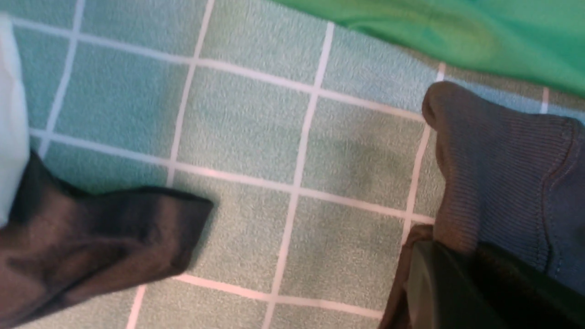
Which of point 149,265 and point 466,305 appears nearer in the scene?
point 466,305

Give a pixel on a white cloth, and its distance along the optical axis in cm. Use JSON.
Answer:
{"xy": [9, 114], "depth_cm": 13.2}

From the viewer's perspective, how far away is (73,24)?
0.15 metres

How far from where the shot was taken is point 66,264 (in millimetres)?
125

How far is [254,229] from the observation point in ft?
0.49

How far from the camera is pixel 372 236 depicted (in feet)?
0.51

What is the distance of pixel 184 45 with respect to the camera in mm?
155

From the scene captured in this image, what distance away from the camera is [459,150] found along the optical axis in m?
0.13

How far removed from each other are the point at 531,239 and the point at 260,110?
0.10 metres

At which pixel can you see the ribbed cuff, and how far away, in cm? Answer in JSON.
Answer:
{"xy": [499, 169], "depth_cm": 13.6}

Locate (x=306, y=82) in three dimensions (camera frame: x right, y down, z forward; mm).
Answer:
(5, -34, 159)

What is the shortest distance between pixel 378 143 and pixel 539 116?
5.7 centimetres

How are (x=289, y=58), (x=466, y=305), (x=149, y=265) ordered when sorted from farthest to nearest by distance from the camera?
(x=289, y=58) > (x=149, y=265) > (x=466, y=305)

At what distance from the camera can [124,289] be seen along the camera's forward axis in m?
0.14

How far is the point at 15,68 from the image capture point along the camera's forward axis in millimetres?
141

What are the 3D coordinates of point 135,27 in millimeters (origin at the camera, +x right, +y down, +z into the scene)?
(-58, -53, 153)

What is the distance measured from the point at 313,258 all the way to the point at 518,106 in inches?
4.07

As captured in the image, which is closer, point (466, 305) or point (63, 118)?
point (466, 305)

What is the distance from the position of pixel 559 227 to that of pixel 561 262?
0.038ft
